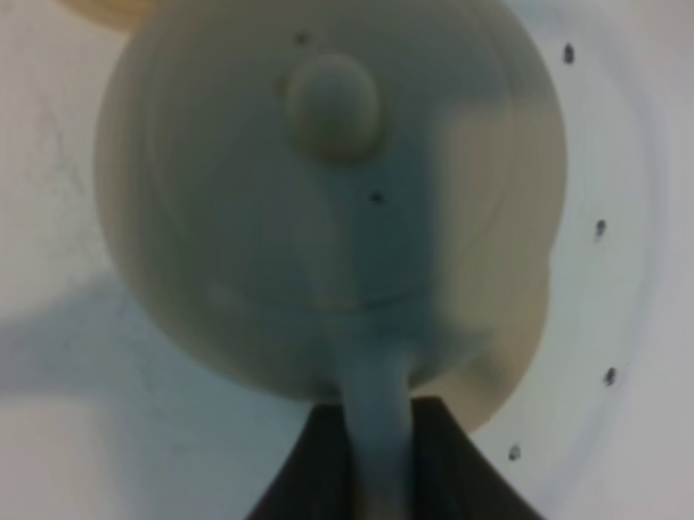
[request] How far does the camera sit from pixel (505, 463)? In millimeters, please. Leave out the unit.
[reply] 305
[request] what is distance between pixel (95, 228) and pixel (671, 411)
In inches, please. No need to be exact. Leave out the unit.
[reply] 12
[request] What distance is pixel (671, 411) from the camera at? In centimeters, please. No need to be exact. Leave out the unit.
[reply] 36
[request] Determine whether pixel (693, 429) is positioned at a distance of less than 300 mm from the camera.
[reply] no
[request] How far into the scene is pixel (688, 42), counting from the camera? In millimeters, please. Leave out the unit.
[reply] 316
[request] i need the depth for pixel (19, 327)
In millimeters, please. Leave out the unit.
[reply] 191
